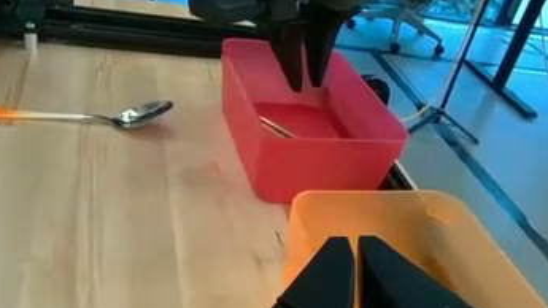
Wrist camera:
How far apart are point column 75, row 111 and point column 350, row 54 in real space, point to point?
2.91 m.
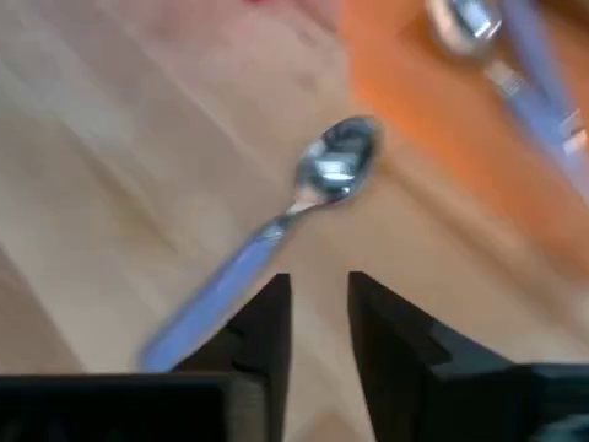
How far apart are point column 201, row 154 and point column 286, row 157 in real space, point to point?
0.05 m.
